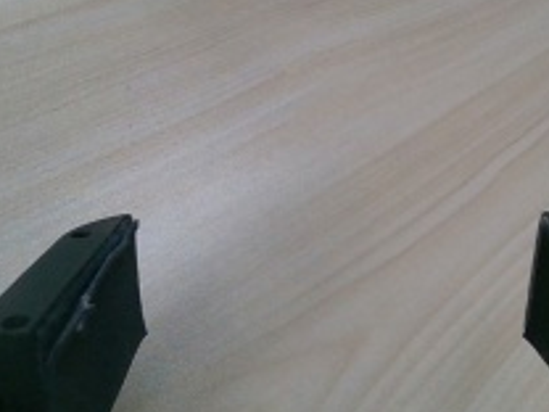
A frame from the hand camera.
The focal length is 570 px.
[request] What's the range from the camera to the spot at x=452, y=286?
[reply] approximately 16.4 centimetres
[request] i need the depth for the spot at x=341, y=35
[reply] approximately 19.5 centimetres
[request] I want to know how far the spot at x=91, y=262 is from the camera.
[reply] approximately 8.3 centimetres
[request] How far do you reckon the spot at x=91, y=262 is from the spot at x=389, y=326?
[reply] approximately 9.3 centimetres
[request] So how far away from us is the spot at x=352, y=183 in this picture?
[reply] approximately 16.9 centimetres
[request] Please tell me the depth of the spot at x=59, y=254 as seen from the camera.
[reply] approximately 8.4 centimetres
